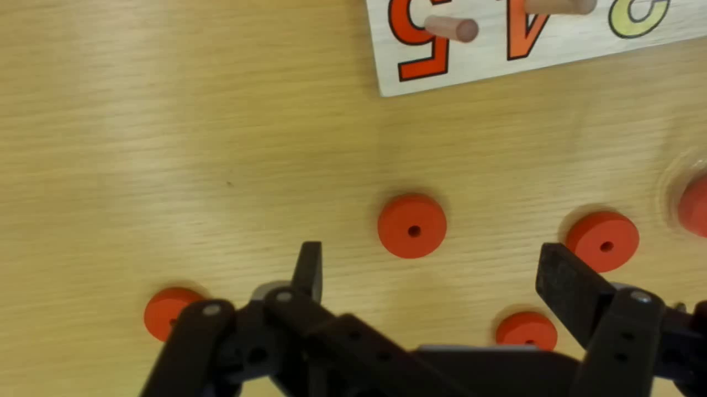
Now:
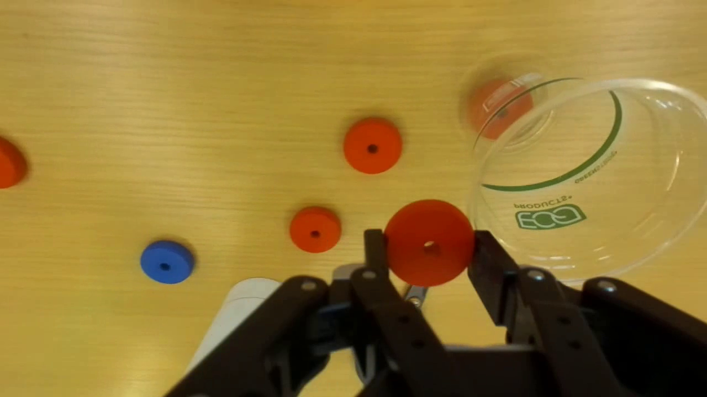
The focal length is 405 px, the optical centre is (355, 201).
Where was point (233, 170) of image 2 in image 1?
[437, 287]
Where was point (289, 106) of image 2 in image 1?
[507, 213]
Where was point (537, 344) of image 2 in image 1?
on the gripper
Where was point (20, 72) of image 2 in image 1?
[219, 221]
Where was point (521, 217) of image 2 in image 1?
out of view
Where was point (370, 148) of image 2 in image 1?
[603, 246]
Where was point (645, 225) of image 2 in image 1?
out of view
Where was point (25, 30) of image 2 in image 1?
[230, 179]
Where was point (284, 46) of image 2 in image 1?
[510, 153]
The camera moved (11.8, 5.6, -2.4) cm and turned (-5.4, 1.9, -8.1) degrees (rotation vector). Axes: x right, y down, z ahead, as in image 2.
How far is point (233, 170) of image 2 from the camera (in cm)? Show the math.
Same point in image 1: (437, 287)
Lens distortion: small
With the camera's turn undone = (437, 287) rotated by (5.4, -1.9, 8.1) degrees = (412, 257)
Disparity in x = 412 - 233 = 179 px
Pixels from centre = 412 - 355 = 57 px
Depth = (focal length * move right - pixels from centre * move ahead) / disparity = (405 * 11.8 - 57 * (-2.4)) / 179 = (4779 - (-136.8)) / 179 = 4915.8 / 179 = 27.5 cm
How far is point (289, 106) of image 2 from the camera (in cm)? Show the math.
Same point in image 1: (507, 213)
Lens distortion: small
With the camera's turn undone = (507, 213) rotated by (5.4, -1.9, 8.1) degrees = (491, 195)
Disparity in x = 491 - 289 = 202 px
Pixels from centre = 491 - 355 = 136 px
Depth = (focal length * move right - pixels from centre * move ahead) / disparity = (405 * 11.8 - 136 * (-2.4)) / 202 = (4779 - (-326.4)) / 202 = 5105.4 / 202 = 25.3 cm
